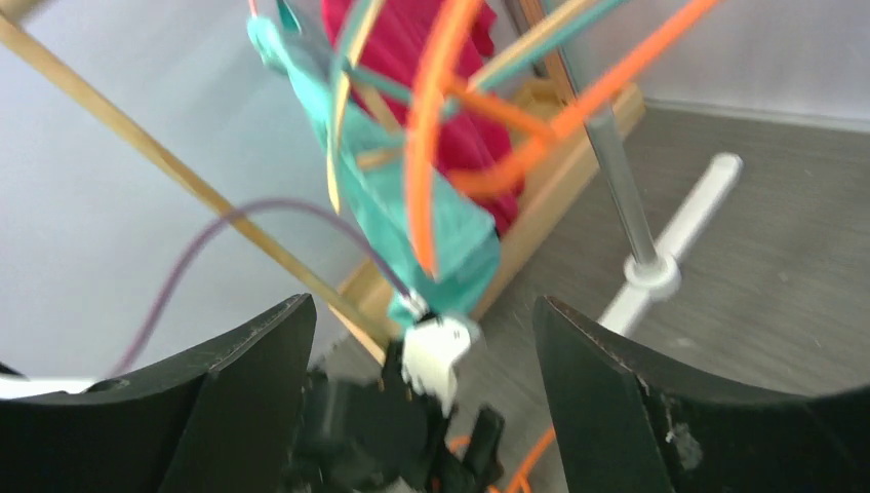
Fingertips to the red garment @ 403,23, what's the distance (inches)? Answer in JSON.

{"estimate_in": 16}

